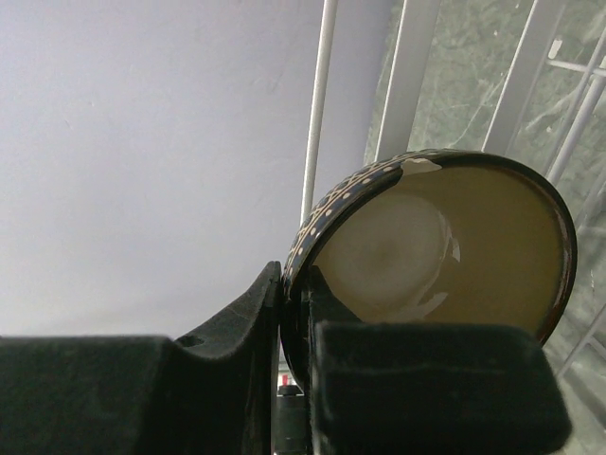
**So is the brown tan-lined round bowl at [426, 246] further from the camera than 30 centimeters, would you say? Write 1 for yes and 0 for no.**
0

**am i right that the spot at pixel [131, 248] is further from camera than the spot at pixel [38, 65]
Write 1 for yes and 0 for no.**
1

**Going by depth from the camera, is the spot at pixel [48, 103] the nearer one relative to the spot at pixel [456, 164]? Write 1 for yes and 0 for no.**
0

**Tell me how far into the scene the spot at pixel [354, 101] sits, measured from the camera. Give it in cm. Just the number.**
57.3

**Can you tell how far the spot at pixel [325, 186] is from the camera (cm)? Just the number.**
64.9

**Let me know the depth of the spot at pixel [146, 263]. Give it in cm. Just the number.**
70.5

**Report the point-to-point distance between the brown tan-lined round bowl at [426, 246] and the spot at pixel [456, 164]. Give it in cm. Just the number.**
4.4

